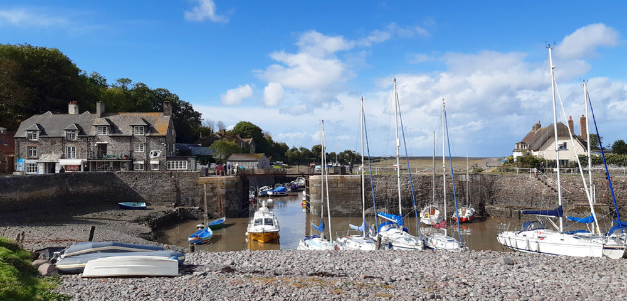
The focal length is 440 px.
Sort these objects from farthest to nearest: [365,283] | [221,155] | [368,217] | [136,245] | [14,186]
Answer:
[221,155] > [368,217] > [14,186] > [136,245] > [365,283]

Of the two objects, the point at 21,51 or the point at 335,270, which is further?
the point at 21,51

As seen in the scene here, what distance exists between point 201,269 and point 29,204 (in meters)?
20.9

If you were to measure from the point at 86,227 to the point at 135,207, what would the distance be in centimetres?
995

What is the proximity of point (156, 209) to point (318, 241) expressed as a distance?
1813 cm

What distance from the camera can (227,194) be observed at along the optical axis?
36.3 meters

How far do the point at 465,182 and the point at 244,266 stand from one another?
28406 mm

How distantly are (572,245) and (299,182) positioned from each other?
5195 centimetres

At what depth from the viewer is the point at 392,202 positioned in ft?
124

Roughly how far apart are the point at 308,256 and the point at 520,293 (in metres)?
7.47

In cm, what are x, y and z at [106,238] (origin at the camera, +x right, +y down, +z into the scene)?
(-1000, 425, 2130)

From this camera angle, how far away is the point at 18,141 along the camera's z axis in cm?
4003

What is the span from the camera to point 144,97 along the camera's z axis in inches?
2746

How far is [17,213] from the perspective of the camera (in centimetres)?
2642

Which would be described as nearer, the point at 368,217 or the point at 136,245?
the point at 136,245

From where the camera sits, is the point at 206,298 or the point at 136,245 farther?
the point at 136,245

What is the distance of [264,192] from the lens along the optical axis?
56719 millimetres

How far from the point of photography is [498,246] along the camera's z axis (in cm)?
2502

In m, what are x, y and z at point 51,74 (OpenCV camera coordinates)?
(-30.42, -8.83, 51.19)

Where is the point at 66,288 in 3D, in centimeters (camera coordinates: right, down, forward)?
(-603, 336, 1077)

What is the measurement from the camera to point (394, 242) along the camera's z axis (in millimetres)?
20938

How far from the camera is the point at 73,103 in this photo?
45.0 meters

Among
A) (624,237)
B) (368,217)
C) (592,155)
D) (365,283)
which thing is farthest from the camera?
(592,155)
